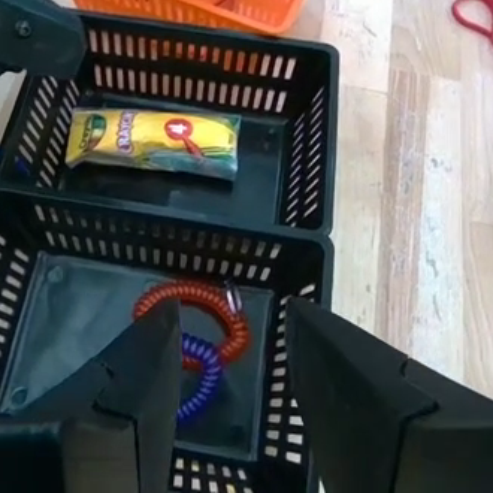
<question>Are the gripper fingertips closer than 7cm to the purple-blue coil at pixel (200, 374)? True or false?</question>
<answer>False.</answer>
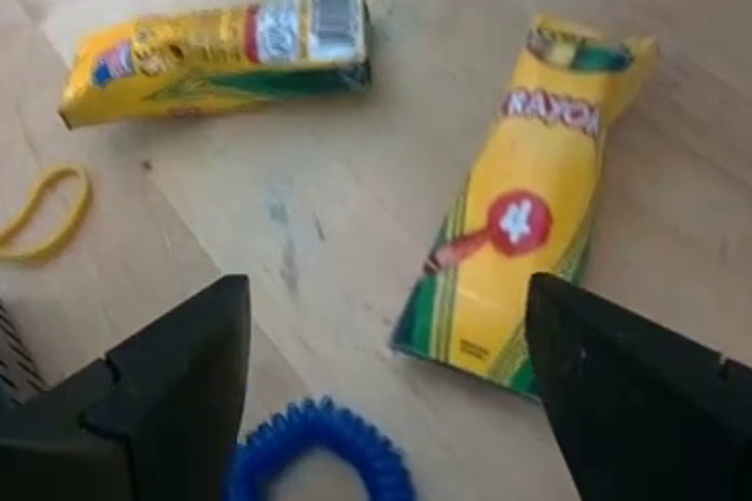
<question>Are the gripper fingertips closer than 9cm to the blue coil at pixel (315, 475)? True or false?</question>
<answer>True.</answer>
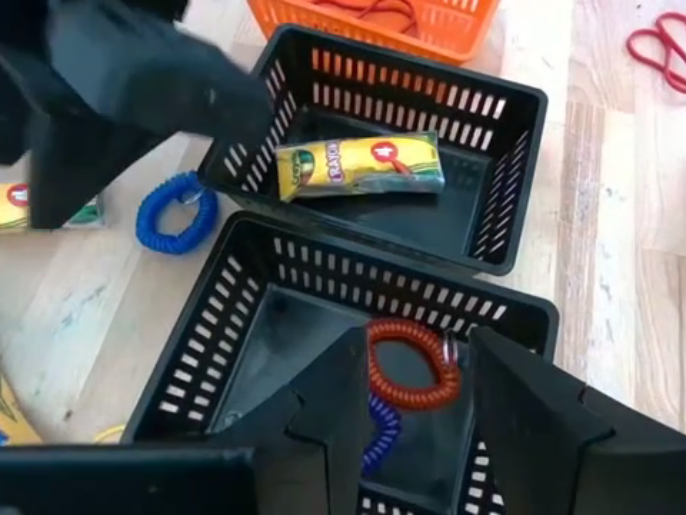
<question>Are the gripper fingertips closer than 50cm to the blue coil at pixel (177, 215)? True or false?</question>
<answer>True.</answer>
